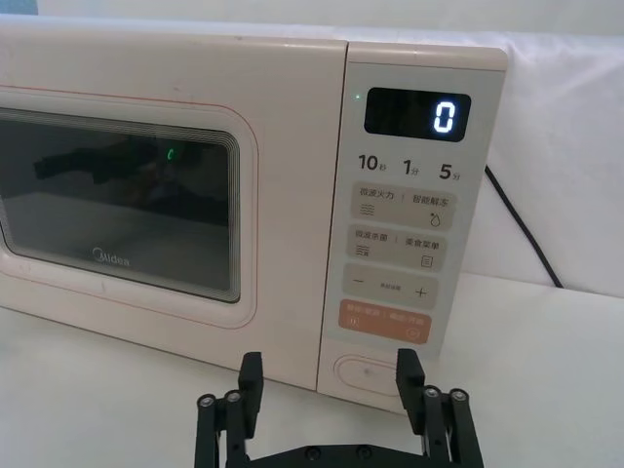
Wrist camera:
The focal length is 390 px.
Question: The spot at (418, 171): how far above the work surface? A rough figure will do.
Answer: 19 centimetres.

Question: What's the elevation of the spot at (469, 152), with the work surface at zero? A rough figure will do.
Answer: 21 centimetres.

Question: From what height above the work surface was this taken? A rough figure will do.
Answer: 24 centimetres.

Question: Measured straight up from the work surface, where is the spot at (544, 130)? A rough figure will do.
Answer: 20 centimetres.

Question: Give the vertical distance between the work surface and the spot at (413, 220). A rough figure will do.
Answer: 16 centimetres.

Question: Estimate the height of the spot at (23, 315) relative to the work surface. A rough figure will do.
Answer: 0 centimetres.

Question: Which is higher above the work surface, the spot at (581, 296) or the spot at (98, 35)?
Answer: The spot at (98, 35).

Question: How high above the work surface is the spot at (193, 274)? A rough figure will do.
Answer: 9 centimetres.

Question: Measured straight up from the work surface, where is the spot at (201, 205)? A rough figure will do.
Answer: 15 centimetres.

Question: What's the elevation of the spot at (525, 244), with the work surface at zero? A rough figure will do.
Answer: 5 centimetres.

